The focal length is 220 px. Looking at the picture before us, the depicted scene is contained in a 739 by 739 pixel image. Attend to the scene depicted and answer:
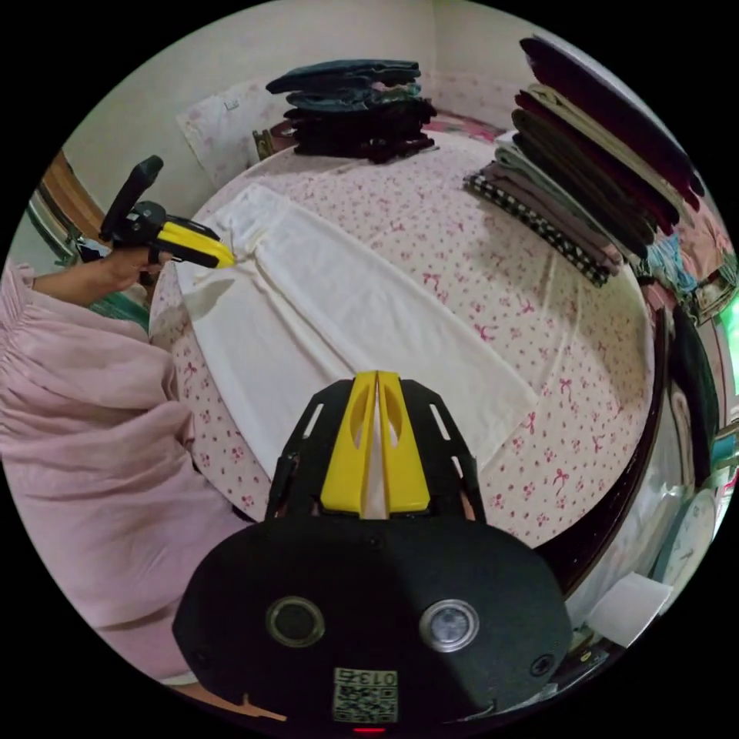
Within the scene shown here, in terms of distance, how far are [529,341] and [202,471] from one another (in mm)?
516

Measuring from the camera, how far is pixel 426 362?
0.867 feet

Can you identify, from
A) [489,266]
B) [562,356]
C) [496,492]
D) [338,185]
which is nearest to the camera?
[496,492]

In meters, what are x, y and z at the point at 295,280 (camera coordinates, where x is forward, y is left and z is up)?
(0.319, 0.118, 0.150)

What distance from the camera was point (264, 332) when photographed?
0.29 m

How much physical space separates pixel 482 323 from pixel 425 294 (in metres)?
0.09

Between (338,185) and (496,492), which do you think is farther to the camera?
(338,185)

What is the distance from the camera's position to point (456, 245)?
326 mm

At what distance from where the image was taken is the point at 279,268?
331 mm

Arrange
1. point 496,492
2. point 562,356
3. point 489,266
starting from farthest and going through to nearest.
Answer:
point 489,266
point 562,356
point 496,492

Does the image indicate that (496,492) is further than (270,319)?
No

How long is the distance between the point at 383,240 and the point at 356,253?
5.8 cm

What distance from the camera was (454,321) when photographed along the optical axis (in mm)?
280

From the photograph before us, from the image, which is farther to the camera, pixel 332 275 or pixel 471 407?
pixel 332 275

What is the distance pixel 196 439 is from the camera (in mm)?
254

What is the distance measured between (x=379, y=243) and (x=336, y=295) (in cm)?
13.1

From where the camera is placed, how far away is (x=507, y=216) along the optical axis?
0.36 metres

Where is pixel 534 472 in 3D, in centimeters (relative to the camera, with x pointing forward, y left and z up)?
(21.3, -21.4, -12.7)

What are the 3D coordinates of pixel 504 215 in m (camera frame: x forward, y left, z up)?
(0.357, -0.310, 0.360)

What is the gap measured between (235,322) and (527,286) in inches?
19.40

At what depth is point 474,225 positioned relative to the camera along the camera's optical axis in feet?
1.13

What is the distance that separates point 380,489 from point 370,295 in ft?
0.83

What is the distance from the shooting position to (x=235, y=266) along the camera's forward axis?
34.8 cm
